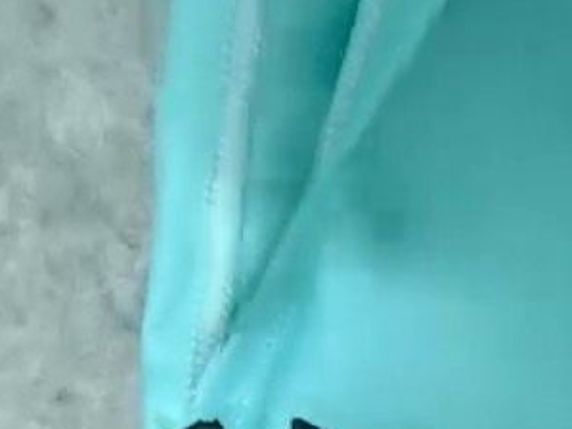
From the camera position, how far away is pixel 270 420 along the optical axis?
0.174 metres

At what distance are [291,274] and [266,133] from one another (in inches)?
1.14

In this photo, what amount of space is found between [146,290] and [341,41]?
0.062m

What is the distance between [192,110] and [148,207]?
21 mm

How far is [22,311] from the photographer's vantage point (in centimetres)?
17.5

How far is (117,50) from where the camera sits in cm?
16.6

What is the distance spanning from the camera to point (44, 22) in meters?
0.165

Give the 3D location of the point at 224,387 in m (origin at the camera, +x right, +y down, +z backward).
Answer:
(-0.012, 0.035, -0.173)

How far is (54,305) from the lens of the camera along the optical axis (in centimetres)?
17.5

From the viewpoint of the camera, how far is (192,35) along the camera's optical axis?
16.6 centimetres

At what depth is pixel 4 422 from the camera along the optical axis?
7.10 inches

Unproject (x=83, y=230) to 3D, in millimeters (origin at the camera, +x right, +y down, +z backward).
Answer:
(-40, 3, -172)

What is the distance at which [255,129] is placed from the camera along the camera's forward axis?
169 millimetres

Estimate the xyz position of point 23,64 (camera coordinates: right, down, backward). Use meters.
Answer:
(-0.049, -0.028, -0.166)

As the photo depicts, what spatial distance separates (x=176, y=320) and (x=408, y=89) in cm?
6.5

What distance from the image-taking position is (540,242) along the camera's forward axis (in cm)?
17.5

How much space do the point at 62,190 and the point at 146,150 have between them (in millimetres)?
19
